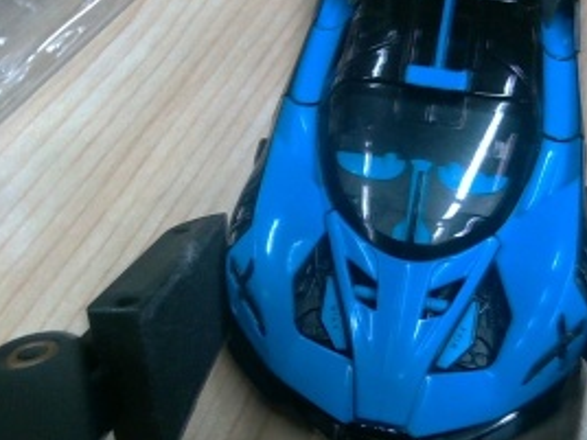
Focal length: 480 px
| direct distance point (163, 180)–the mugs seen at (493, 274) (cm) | can't see any mugs |
| car pixel | (415, 241) |
| point (44, 38) distance from point (71, 176) (cm) | 5 |
